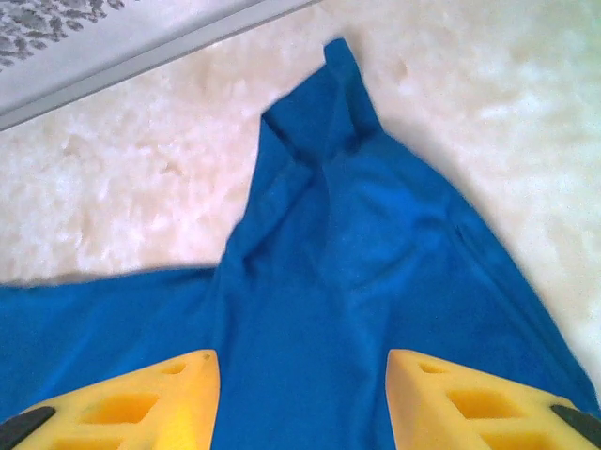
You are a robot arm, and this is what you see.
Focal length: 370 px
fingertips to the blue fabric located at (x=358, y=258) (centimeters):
16
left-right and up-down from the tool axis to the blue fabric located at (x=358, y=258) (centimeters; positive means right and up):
[4, -5]
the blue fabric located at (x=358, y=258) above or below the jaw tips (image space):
above
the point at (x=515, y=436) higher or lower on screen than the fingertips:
lower
